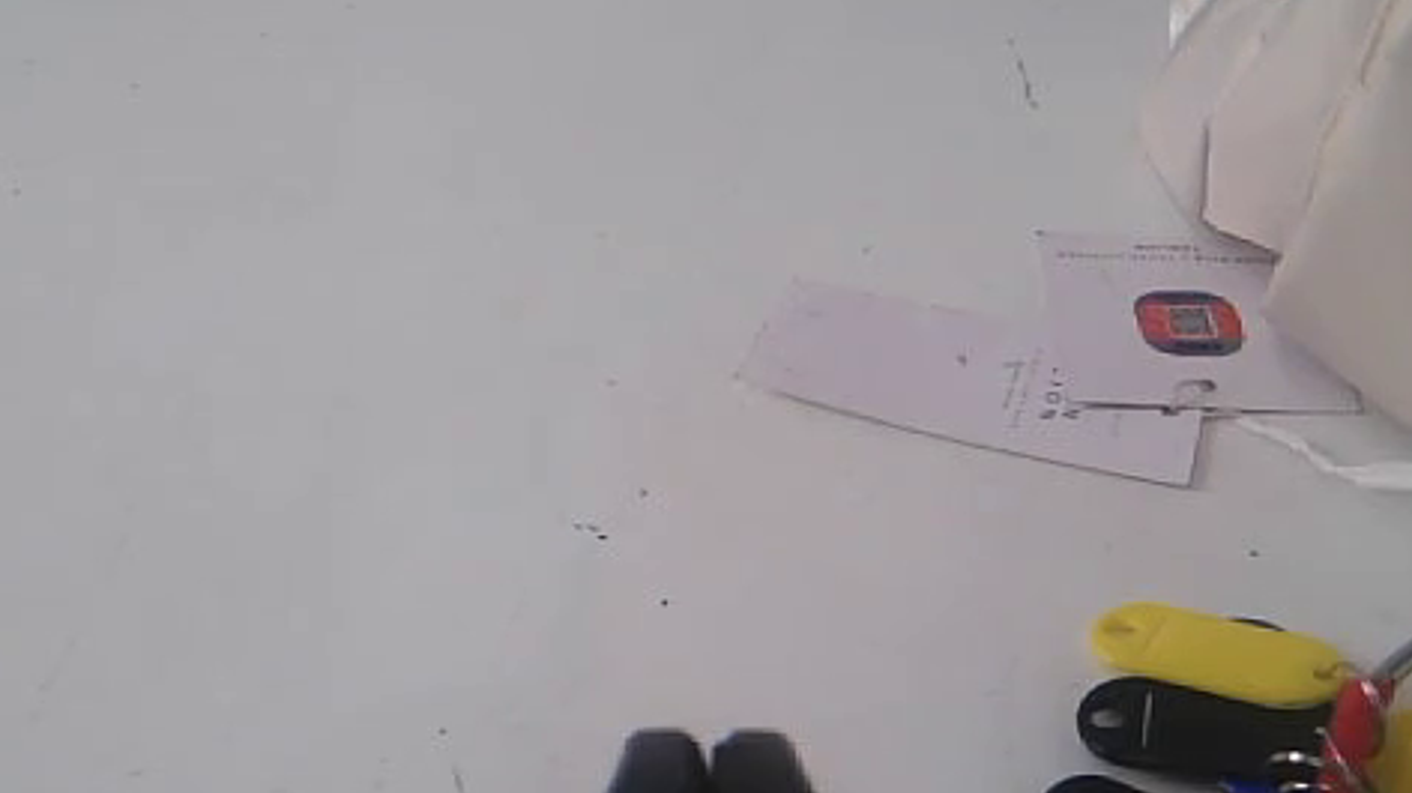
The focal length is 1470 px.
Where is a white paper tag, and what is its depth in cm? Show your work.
Position in the image: (886, 360)
Opposite edges: (765, 329), (1198, 432)
Size in the image = √((1198 - 765)² + (432 - 329)²) = 445 px
Physical size ≈ 11.0 cm
Distance = focal length · physical size / size in the image = 1470 · 11.0 / 445 = 36.3 cm
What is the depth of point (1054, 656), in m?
0.302
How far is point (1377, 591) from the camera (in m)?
0.311
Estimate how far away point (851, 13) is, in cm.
50.7
